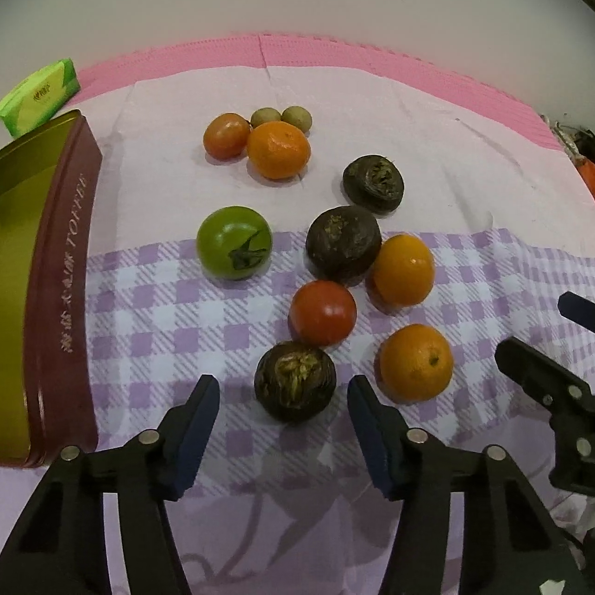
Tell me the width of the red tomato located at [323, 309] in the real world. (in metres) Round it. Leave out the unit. 0.03
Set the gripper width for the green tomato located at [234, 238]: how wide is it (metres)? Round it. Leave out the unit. 0.04
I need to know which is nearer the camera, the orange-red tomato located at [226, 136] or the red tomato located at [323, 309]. red tomato
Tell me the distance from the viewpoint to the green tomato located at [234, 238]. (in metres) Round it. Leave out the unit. 0.13
